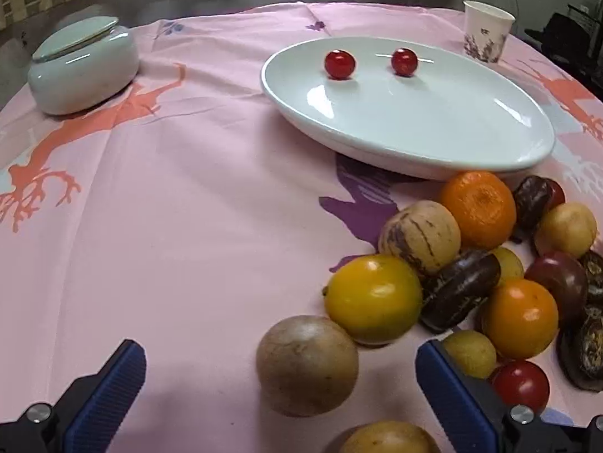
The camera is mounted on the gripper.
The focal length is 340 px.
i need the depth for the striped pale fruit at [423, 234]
~14.2cm
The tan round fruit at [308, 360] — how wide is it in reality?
~3.9cm
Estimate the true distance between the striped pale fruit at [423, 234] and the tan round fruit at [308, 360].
~7.4cm
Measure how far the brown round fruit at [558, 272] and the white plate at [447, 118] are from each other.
~18.1cm
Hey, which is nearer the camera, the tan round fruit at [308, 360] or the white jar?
the tan round fruit
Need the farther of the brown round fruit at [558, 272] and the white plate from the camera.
the white plate
